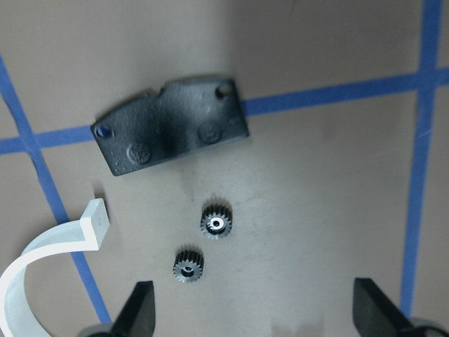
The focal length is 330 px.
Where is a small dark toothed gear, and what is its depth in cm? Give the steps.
Location: (189, 262)
Endpoints: (188, 250), (188, 282)
Size in pixels = 282 − 250 = 32 px
Actual size ≈ 2.3 cm
Depth = focal length × actual size / size in pixels = 330 × 2.3 / 32 = 23.7 cm
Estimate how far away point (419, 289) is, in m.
0.247
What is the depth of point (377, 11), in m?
0.170
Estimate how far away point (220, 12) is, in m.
0.172
